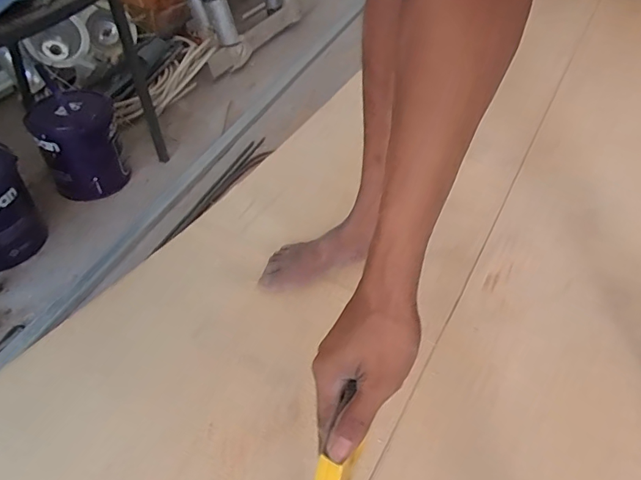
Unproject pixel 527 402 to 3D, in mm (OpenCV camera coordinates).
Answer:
(253, 198, 574)

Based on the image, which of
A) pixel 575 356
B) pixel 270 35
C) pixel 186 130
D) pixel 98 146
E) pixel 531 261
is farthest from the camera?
pixel 270 35

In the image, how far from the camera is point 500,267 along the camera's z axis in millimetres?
731

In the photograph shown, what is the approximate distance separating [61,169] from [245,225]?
496 mm

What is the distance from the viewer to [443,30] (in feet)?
0.969

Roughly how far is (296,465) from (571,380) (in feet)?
1.182

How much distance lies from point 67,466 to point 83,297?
40.3cm

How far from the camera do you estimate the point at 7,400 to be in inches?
22.15

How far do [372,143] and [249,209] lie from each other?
12.27 inches

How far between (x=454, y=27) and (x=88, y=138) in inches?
36.01

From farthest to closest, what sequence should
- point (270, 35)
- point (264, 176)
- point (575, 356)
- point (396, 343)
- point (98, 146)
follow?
point (270, 35) > point (98, 146) > point (264, 176) > point (575, 356) > point (396, 343)

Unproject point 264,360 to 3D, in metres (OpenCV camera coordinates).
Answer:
(-0.075, 0.160, 0.614)

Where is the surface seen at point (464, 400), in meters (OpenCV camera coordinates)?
(0.176, 0.197, 0.577)

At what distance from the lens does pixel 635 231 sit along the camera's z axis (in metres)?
0.775

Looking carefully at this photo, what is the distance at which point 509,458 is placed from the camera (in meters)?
0.525

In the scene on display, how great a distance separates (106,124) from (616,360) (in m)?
1.022

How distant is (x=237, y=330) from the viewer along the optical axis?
0.653 meters

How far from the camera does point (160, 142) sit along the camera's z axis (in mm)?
1145

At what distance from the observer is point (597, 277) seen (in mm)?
707

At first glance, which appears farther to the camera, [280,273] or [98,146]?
[98,146]

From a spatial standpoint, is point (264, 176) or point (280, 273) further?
point (264, 176)

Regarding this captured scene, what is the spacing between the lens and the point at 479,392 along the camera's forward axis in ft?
1.912

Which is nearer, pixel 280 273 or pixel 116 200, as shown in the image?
pixel 280 273
